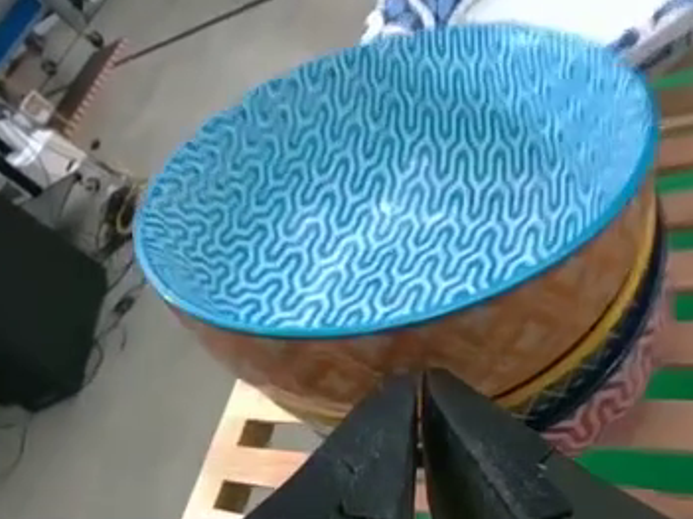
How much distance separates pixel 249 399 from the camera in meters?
0.28

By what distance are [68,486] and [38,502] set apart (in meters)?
0.13

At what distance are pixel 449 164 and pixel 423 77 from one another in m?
0.03

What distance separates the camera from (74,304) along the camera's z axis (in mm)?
2373

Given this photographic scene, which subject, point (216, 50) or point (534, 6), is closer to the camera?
point (534, 6)

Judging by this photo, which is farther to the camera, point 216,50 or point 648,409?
point 216,50

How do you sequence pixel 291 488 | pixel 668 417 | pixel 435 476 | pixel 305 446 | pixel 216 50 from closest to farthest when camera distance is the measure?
pixel 291 488
pixel 435 476
pixel 668 417
pixel 305 446
pixel 216 50

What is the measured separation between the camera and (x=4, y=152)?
10.437 feet

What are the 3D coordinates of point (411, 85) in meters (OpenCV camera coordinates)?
(0.019, -0.050, 0.188)

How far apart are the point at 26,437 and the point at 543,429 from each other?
2.52 m

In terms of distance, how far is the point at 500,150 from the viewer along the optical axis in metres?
0.18

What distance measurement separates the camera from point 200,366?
6.447 ft

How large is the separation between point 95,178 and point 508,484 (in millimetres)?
3316

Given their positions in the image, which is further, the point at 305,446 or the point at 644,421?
the point at 305,446

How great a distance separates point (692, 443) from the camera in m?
0.17

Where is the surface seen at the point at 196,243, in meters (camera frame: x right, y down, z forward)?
(-0.038, -0.004, 0.164)

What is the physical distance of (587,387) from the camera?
13.2 cm

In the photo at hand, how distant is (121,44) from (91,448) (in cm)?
314.1

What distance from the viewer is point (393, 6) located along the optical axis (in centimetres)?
32.8

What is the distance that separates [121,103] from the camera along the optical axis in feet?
12.07

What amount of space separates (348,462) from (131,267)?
8.598 ft

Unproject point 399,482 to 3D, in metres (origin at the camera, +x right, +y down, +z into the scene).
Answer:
(0.006, 0.023, 0.066)

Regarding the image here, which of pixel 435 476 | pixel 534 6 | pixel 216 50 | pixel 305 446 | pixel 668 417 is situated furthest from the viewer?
pixel 216 50
